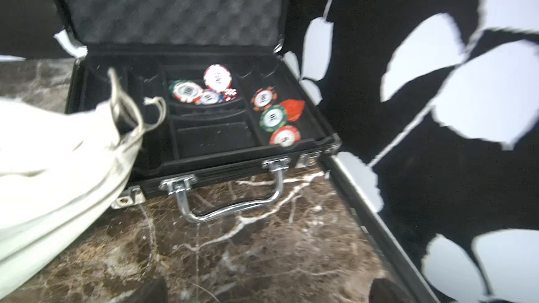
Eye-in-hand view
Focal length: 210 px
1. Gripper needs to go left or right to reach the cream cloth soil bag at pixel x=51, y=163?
left
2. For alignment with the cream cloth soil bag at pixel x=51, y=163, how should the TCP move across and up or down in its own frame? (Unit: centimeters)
left: 12.2; up: 3.8
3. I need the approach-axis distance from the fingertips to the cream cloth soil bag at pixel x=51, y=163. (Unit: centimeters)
4.3
